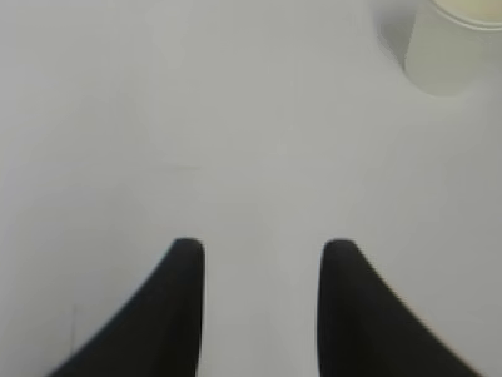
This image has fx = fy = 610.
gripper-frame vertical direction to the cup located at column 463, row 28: Down.
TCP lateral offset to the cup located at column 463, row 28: Right: 5.4 inches.
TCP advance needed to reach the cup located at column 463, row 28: 12.1 inches.
